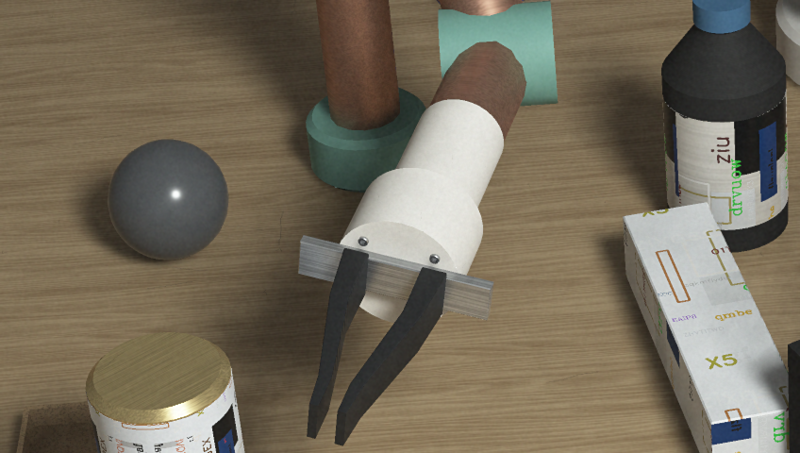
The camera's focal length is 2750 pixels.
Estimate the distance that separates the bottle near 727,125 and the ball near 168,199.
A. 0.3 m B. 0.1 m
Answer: A.
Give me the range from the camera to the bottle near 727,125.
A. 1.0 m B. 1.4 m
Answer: B.
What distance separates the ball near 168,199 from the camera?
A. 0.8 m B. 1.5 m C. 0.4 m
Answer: B.
